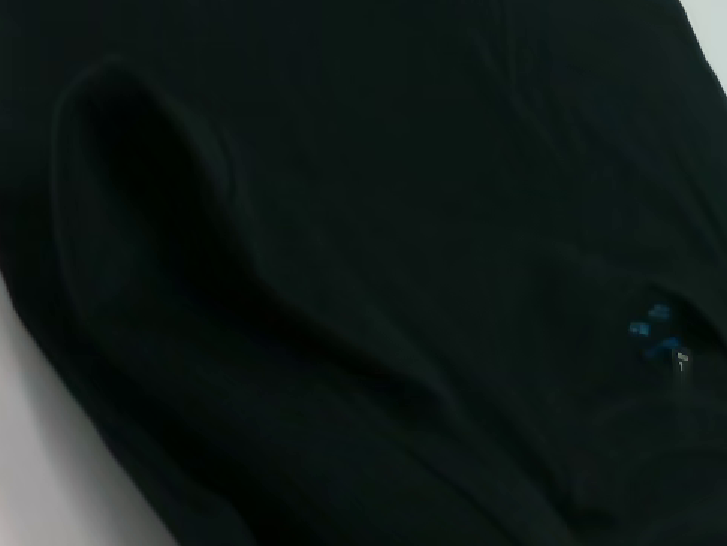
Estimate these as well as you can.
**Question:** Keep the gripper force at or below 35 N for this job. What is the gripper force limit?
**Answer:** The gripper force limit is 35 N.

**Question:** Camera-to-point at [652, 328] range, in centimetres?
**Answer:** From where the picture was taken, the point at [652, 328] is about 36.4 cm away.

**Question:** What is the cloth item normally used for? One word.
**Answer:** Wearing

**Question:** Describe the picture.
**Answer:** A dark, wrinkled piece of fabric that looks like a garment lies on a pale surface, with small blue and white marks near its right side.

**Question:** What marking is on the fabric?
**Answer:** It has a few small blue marks and a tiny white one near the right side.

